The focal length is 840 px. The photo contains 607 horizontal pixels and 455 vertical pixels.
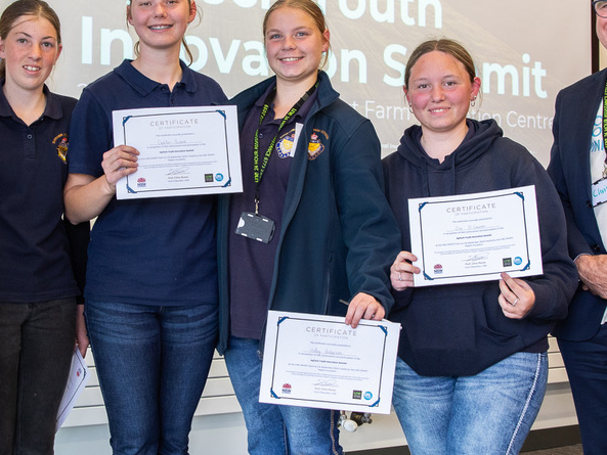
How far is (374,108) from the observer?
4.09 meters

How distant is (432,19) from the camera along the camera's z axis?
4.29 m

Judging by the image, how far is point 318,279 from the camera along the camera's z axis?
204 centimetres

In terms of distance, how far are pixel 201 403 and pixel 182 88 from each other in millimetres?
1834

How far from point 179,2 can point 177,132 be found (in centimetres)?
33

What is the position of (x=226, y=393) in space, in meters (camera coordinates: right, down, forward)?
(-0.34, 0.73, 3.67)

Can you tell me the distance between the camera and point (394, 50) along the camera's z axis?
163 inches

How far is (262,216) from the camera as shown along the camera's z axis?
2.08 m

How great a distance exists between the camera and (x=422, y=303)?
2035mm

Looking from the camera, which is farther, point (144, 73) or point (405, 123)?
point (405, 123)

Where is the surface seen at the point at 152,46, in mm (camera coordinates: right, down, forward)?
(-379, -450, 2095)

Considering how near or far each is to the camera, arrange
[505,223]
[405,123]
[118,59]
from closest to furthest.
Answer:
[505,223] → [118,59] → [405,123]

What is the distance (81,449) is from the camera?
344 cm

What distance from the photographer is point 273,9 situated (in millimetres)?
2140

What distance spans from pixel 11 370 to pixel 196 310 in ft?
1.60

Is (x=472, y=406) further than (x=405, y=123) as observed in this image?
No

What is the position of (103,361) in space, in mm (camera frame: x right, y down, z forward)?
(-504, 339, 2077)

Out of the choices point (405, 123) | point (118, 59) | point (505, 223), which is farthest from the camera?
point (405, 123)

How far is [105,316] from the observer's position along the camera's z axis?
2.05 metres

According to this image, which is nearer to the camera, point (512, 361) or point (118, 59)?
point (512, 361)

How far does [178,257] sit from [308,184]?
37cm

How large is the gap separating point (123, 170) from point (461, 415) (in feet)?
3.22

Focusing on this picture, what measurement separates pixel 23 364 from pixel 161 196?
56 centimetres
